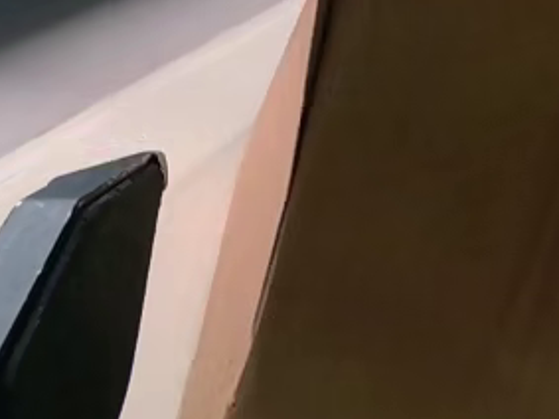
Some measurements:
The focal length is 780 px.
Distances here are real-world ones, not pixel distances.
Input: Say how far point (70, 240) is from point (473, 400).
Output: 9.0 cm
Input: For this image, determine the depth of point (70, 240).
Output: 7.6 cm
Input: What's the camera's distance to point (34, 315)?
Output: 6.9 cm
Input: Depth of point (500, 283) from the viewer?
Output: 13.4 cm
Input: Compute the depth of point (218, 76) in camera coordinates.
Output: 39.1 cm
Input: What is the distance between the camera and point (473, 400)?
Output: 14.0 cm
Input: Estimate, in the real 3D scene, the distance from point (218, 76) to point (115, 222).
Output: 31.2 cm
